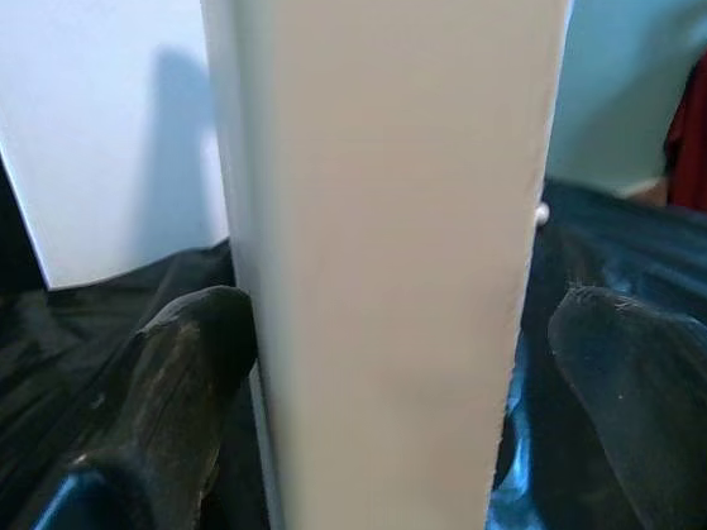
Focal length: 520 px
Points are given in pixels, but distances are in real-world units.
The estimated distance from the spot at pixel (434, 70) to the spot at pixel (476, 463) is 3 inches.
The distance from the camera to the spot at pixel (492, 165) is 3 inches.
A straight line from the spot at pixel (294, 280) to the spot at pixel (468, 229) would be 1 inch long.
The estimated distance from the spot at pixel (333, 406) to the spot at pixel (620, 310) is 2 inches.
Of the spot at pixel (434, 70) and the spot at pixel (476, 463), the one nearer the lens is the spot at pixel (434, 70).
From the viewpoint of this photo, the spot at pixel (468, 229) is 3 inches away.
